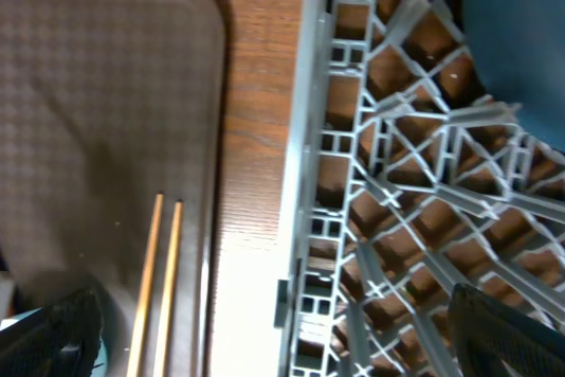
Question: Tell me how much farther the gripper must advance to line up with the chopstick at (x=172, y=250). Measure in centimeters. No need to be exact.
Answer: approx. 18 centimeters

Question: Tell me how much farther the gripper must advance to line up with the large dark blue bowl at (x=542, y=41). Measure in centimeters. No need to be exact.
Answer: approx. 11 centimeters

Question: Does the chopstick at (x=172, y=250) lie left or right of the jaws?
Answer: left

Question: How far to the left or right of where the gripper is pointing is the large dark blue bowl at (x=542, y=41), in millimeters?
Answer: right 132 millimeters

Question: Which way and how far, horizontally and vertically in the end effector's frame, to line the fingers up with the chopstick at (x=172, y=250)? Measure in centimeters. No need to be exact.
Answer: left 9 centimeters / down 11 centimeters

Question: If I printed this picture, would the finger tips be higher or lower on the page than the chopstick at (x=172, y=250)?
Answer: lower

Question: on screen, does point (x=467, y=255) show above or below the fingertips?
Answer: above

